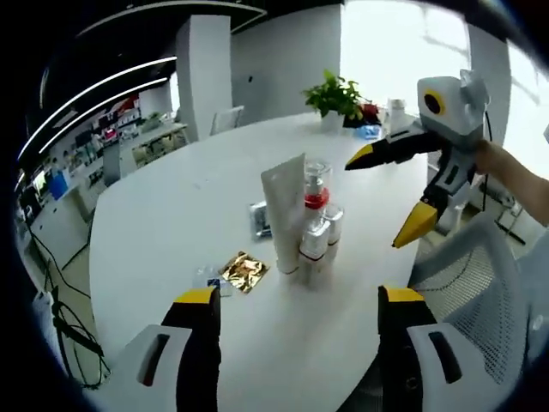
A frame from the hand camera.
What distance is the spot at pixel <357, 72> from the camera at? roughly 67.6 inches
In this picture, how far from the camera is the plant at pixel <334, 94>? roughly 34.6 inches
i need the depth for the dark sachet at pixel <260, 220> roughly 14.8 inches
Distance of the gold sachet at pixel <244, 271> from the lens? roughly 11.0 inches
